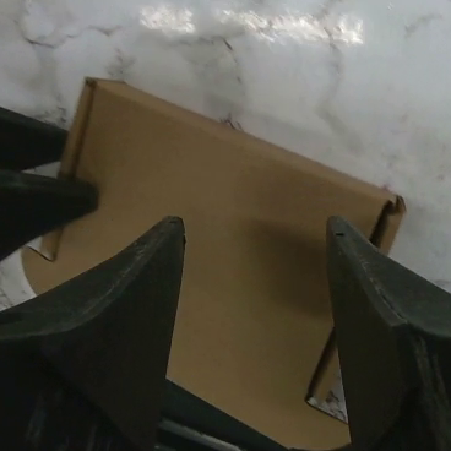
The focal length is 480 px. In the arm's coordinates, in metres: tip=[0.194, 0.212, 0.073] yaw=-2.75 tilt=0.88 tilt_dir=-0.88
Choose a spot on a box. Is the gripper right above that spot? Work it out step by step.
Box: pixel (234, 223)
Going straight down, the gripper lands at: (281, 215)
Offset right in the image ~ -0.018 m
Offset up in the image ~ -0.004 m
Image right, in the arm's axes = (cos(yaw), sin(yaw)) = (cos(-2.75), sin(-2.75)) = (-0.924, -0.382)
Image up, in the arm's axes = (-sin(yaw), cos(yaw)) = (0.382, -0.924)
Move = offset right * image right + offset up * image up = -0.018 * (-0.924, -0.382) + (-0.004) * (0.382, -0.924) = (0.015, 0.011) m
Goal = tip + move = (0.194, 0.212) + (0.015, 0.011) = (0.209, 0.223) m
Distance to move = sqrt(0.015**2 + 0.011**2) = 0.019 m
Lined up (within 0.02 m)? 0.019 < 0.02, so yes
